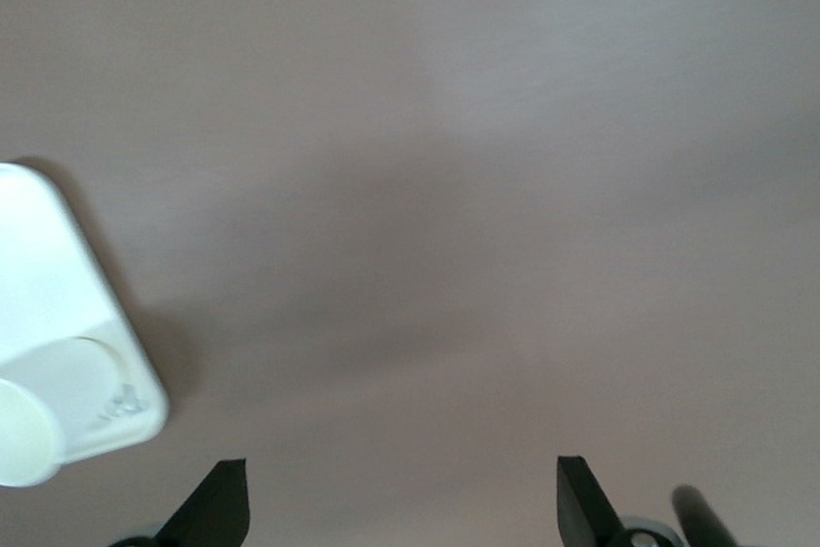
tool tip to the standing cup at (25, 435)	11 in
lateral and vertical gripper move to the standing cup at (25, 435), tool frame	left: 9 in, then down: 2 in
